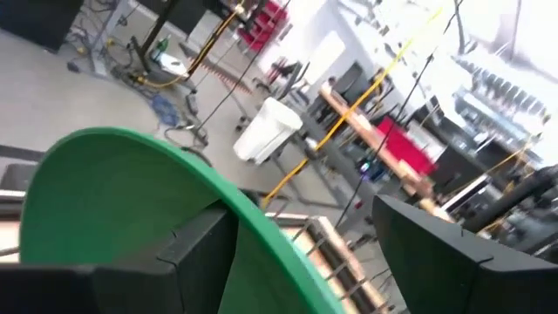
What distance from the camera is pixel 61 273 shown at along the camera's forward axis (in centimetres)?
3.4

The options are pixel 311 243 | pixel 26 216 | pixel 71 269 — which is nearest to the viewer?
pixel 71 269

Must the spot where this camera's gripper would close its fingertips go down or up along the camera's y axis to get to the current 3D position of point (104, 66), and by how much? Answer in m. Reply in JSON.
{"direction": "up", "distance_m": 0.762}

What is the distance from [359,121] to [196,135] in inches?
56.30

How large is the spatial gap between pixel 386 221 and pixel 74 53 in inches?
106.06

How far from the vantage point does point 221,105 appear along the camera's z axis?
11.331ft

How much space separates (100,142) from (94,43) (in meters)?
2.751

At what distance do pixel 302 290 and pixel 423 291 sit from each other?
0.110ft

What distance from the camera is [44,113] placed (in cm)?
153.3

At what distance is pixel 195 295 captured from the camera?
0.071 metres

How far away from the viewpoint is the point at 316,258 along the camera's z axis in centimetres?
70.7

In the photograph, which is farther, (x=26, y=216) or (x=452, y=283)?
(x=26, y=216)

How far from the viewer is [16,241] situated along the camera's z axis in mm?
292

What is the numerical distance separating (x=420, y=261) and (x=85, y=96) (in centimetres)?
228.1

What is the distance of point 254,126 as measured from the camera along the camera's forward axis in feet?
8.965

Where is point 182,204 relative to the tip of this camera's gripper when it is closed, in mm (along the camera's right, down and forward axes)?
(-55, 1, 20)

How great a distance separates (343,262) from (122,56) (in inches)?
106.63

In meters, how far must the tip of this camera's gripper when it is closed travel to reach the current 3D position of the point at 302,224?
0.680

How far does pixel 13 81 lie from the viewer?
1536 millimetres

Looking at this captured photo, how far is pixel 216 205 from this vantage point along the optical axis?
9.3 centimetres

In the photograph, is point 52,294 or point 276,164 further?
point 276,164

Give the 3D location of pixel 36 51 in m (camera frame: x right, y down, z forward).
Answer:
(-1.602, -0.706, 1.829)

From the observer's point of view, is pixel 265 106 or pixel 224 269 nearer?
pixel 224 269

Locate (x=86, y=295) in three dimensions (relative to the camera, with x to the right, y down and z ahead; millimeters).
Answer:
(-25, 17, 35)

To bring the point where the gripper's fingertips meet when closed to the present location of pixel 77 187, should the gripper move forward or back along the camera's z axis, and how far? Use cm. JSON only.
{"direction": "forward", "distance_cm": 3.1}

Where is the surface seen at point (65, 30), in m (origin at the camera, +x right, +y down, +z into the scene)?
(-1.461, -0.880, 1.896)

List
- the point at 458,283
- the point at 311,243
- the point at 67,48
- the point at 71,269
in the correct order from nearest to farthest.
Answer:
1. the point at 71,269
2. the point at 458,283
3. the point at 311,243
4. the point at 67,48
